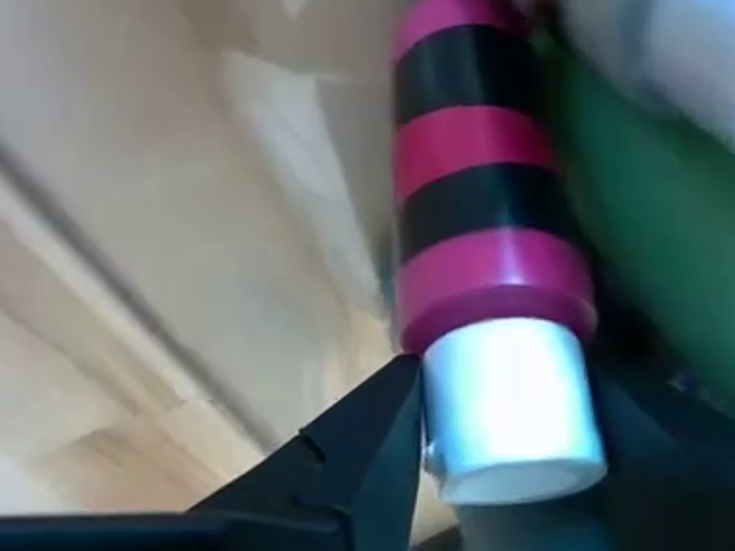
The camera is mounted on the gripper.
(1) Tell me the width of the white cap @ x=514, y=454 in the real world. In cm, please. Answer in JSON.
Solution: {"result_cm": 2.4}
(2) Camera distance of the white cap @ x=514, y=454 in cm? Answer in JSON.
Solution: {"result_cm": 8.5}
